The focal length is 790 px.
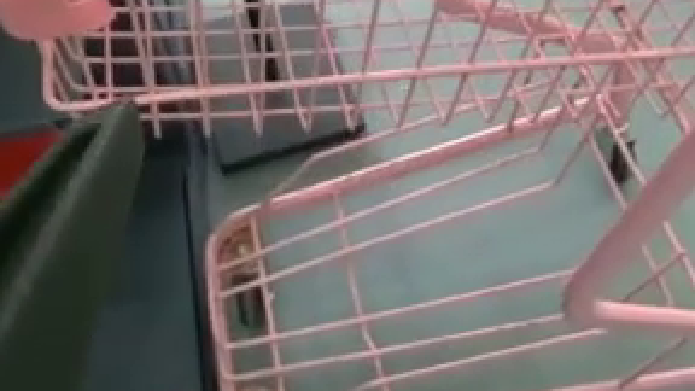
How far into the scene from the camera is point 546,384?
948 mm

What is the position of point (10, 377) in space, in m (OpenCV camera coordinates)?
(-0.033, 0.018, 0.081)

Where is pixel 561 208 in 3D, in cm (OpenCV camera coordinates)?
(29.3, 1.9, 107.9)

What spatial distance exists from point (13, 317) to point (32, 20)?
267mm

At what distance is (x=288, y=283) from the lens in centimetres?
102.5

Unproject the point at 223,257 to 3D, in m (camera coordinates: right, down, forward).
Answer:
(-0.147, 0.074, 0.970)

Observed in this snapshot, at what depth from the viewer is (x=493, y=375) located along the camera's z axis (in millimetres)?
957

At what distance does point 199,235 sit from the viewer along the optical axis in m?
0.953

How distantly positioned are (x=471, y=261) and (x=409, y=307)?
10.5 cm

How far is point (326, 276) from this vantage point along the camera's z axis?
1.033 meters

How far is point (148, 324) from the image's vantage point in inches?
34.80

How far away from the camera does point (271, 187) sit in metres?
1.150

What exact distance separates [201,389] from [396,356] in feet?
0.800

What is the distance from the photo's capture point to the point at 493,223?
107.3cm

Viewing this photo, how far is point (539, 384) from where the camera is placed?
949mm

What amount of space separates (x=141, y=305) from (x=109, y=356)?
61mm
